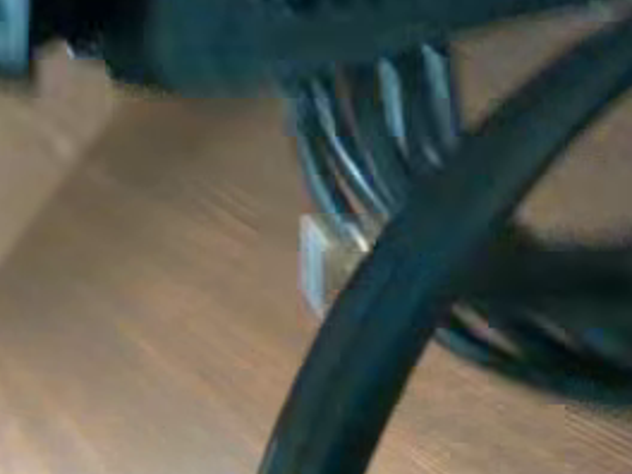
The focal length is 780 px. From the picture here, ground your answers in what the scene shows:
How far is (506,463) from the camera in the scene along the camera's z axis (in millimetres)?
304

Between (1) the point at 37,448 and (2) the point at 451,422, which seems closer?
(2) the point at 451,422

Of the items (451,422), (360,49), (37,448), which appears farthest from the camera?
(37,448)

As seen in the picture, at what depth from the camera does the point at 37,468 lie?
521 mm

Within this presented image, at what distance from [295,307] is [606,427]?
199 millimetres

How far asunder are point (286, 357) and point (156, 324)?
145 millimetres

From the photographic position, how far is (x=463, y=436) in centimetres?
32.4

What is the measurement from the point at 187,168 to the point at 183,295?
0.151 metres

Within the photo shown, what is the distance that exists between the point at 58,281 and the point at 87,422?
0.678ft

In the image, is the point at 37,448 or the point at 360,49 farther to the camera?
the point at 37,448

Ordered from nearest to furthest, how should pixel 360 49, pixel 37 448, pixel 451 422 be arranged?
pixel 360 49
pixel 451 422
pixel 37 448

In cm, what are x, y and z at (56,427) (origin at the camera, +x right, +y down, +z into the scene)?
(-18.7, 13.7, 53.6)

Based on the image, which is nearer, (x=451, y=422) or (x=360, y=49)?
(x=360, y=49)

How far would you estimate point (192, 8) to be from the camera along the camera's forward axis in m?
0.110

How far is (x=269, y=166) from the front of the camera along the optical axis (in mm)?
563

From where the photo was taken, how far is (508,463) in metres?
0.304

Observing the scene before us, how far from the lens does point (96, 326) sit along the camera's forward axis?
23.03 inches

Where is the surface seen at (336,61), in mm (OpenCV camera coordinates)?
(3, -26, 118)

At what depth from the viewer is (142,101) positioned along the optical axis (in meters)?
0.821

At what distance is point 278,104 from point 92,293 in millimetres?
216

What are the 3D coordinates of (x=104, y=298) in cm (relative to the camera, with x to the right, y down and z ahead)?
(-16.9, 4.9, 60.6)

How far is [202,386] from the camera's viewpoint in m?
0.456
